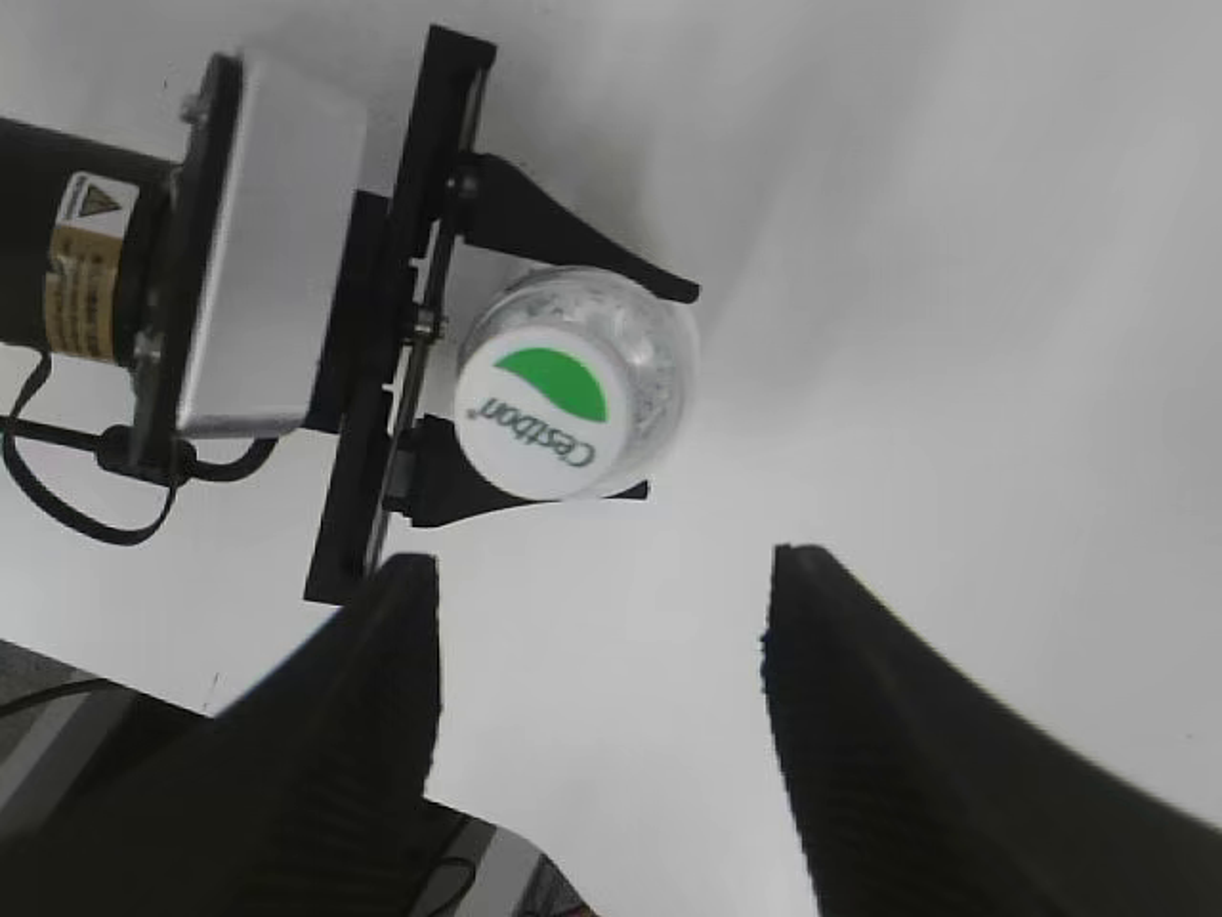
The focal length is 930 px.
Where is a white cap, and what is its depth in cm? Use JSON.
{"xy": [545, 396], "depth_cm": 16.2}
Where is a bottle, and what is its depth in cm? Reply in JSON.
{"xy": [579, 362], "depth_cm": 16.1}
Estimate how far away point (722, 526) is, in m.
0.34
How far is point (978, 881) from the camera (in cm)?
5.9
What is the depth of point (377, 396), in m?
0.24
